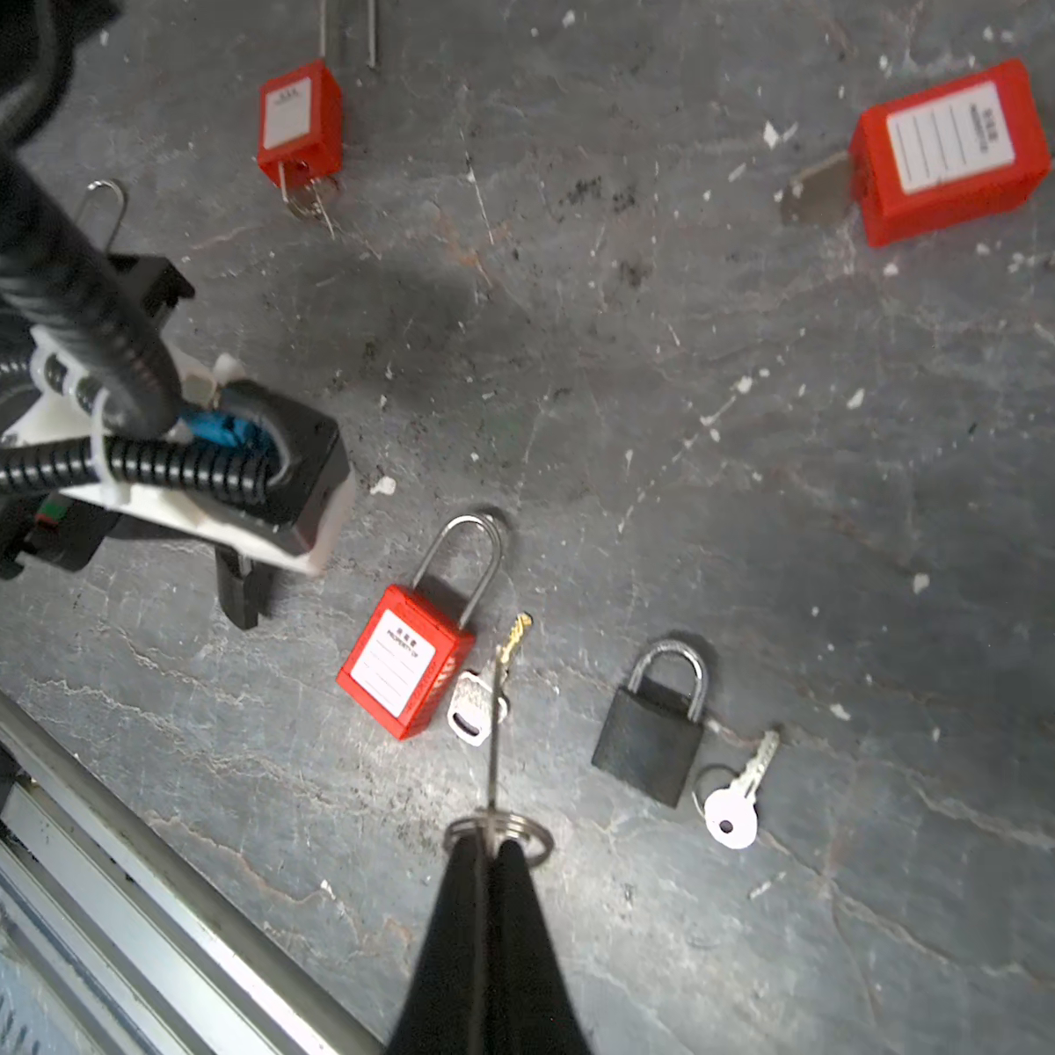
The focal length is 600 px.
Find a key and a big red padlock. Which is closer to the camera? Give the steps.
Key: pixel (731, 815), depth ~ 20.3 cm
Big red padlock: pixel (410, 653), depth ~ 23.4 cm
Depths: 20.3 < 23.4
Closer to the camera: key
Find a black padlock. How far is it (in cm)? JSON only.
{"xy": [650, 738], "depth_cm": 20.6}
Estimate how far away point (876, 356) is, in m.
0.209
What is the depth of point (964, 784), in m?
0.184
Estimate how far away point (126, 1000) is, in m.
0.283
